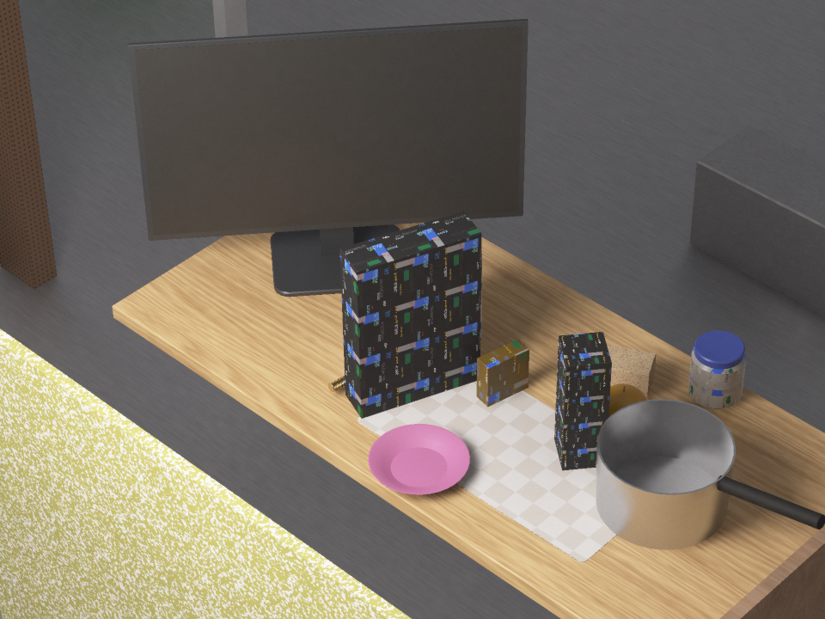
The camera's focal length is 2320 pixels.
Estimate the camera's range to the plate near [418, 459]. In centimeters, please. -> Roughly 350 centimetres
distance camera the jar near [717, 370]
In centimeters, please. -> Roughly 353 centimetres
what is distance of point [620, 528] to the camera
In centimeters, please. -> Roughly 337 centimetres
At what distance from the camera does the pot near [673, 476] appear in centimeters? -> Roughly 347 centimetres
